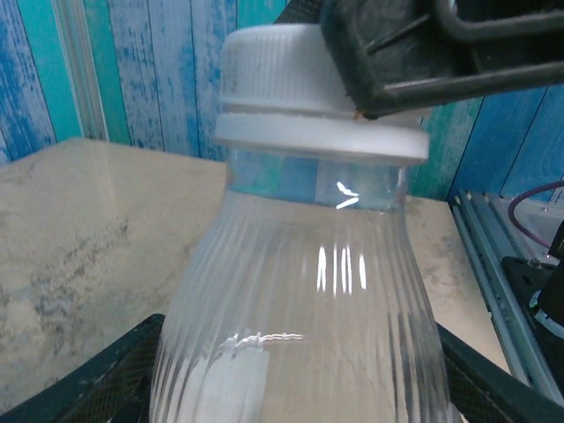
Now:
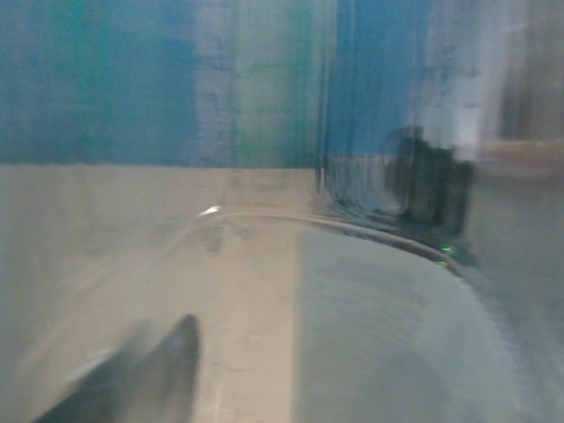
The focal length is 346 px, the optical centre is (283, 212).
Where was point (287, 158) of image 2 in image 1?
[416, 184]
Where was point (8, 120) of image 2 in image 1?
[176, 117]
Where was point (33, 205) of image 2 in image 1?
[186, 191]
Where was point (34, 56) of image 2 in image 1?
[208, 67]
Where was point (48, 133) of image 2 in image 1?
[204, 132]
